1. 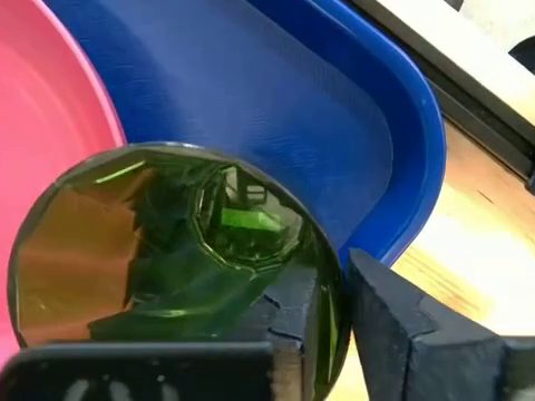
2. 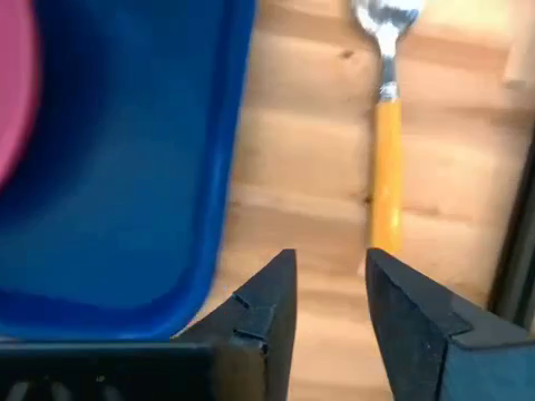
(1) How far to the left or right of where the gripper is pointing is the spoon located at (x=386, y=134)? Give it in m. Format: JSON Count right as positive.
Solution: {"right_m": 0.040}
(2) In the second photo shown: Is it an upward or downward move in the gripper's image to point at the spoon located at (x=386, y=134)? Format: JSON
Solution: {"result": "up"}
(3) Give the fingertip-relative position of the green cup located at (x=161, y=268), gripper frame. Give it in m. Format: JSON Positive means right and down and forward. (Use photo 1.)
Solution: {"right_m": -0.054, "down_m": 0.003, "forward_m": 0.001}
